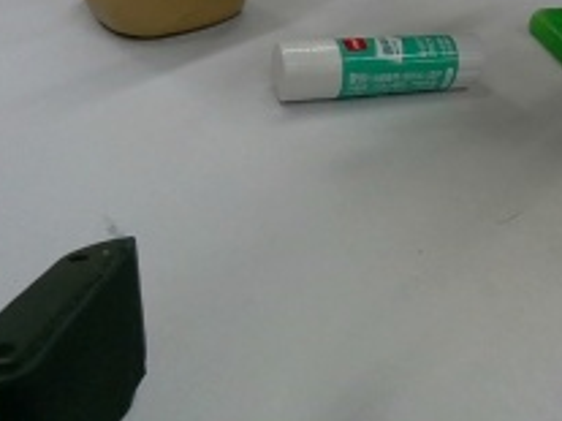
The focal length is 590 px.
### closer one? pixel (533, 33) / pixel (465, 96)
Pixel (465, 96)

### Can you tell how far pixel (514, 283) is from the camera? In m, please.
Approx. 0.204 meters

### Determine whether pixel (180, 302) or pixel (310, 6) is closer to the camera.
Pixel (180, 302)

